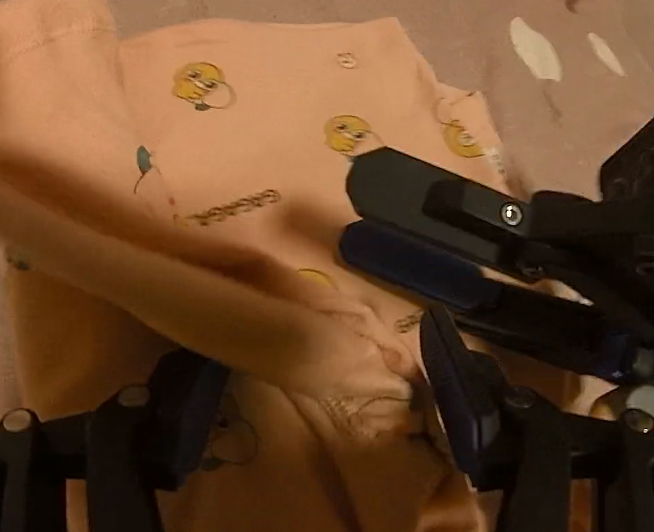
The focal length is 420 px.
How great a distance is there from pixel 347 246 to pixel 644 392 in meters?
0.121

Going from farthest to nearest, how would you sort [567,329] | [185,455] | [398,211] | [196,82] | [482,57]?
[482,57]
[196,82]
[567,329]
[398,211]
[185,455]

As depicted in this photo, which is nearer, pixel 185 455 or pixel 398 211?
pixel 185 455

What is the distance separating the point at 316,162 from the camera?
176mm

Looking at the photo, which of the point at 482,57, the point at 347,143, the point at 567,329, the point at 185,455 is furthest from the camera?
the point at 482,57

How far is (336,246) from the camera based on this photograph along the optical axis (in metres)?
0.164

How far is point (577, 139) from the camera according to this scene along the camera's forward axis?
283mm

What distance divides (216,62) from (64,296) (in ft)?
0.394

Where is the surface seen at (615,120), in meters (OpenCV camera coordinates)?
(0.292, -0.136, 0.332)

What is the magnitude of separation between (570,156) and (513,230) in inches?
9.38

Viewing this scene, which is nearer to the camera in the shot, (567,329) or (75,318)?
(75,318)

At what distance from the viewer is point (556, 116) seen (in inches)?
10.99

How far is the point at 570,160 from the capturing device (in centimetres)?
26.7

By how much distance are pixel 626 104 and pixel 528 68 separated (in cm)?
19.3

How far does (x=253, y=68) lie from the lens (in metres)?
0.175

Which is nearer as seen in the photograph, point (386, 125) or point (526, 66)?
point (386, 125)

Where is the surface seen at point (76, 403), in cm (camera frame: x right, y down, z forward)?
(-7.2, 4.2, 10.2)

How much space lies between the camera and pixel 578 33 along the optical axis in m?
0.366

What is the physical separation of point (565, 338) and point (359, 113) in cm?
13.5

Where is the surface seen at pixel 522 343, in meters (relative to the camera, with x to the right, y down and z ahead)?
(0.072, 0.031, 0.144)

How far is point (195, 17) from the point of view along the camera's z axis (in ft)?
0.582

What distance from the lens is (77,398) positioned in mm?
102

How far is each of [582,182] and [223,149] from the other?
0.254 m
